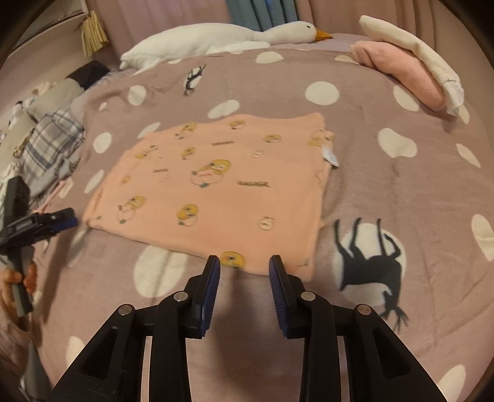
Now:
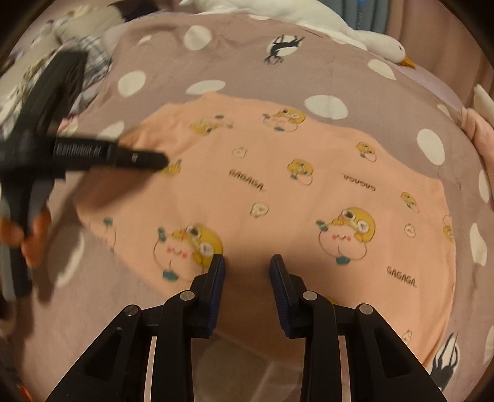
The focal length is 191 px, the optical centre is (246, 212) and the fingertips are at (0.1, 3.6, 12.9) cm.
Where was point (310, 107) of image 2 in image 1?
[210, 116]
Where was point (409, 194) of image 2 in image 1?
[274, 134]
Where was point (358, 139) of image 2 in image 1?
[234, 120]
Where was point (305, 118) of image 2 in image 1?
[197, 125]
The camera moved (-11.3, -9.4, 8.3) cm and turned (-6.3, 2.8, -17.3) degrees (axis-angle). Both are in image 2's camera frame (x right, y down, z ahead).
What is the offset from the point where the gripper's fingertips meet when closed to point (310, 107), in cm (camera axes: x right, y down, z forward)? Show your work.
Match in image 1: (210, 116)
Lens distortion: too large to triangulate
Depth ≈ 23.3 cm
Right of the camera ≈ 9.1 cm
Down from the camera ≈ -15.0 cm
From the fingertips = (right, down, depth) - fingertips = (9.1, -15.0, 23.3) - (0.1, 3.6, 12.9) = (9.0, -18.6, 10.4) cm
Would the fingertips close on that exact spot? no
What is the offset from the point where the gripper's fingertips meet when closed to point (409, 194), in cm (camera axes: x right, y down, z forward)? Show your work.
Match in image 1: (274, 134)
Lens distortion: too large to triangulate
Depth ≈ 14.6 cm
Right of the camera ≈ 17.2 cm
Down from the camera ≈ -1.9 cm
From the fingertips = (right, down, depth) - fingertips = (17.2, -1.9, 14.6) - (0.1, 3.6, 12.9) = (17.1, -5.5, 1.7) cm
Would the fingertips close on that exact spot? no
